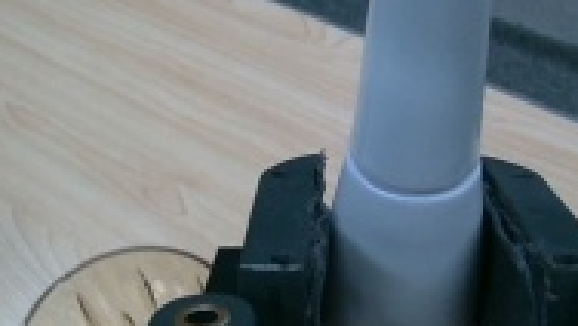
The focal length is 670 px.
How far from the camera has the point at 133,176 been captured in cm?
39.8

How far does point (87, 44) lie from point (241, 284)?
43.7 centimetres

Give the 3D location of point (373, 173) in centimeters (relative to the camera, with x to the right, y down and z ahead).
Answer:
(1.1, 0.1, 8.3)

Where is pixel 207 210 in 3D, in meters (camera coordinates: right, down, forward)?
(-0.045, 0.027, 0.379)

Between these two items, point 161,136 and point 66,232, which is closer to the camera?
point 66,232

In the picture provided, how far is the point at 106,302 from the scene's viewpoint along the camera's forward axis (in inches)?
10.15

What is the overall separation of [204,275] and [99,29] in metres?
0.30

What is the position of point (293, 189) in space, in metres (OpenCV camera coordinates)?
(0.001, 0.004, 0.092)

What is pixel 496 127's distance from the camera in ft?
1.35

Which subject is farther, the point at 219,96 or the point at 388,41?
the point at 219,96

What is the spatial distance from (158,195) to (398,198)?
1.046 ft

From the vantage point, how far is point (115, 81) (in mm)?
453

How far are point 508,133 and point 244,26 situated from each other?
202 mm

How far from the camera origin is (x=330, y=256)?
0.09 m

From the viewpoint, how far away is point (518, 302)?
77 mm

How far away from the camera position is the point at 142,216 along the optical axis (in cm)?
37.9

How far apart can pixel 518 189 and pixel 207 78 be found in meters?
0.38

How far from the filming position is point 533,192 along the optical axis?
0.09 m

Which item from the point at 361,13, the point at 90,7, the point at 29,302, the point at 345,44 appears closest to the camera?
the point at 29,302

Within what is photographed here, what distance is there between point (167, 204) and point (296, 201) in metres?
0.30

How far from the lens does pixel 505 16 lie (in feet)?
4.57

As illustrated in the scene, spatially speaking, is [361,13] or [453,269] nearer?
[453,269]

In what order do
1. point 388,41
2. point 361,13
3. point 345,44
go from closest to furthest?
point 388,41 → point 345,44 → point 361,13
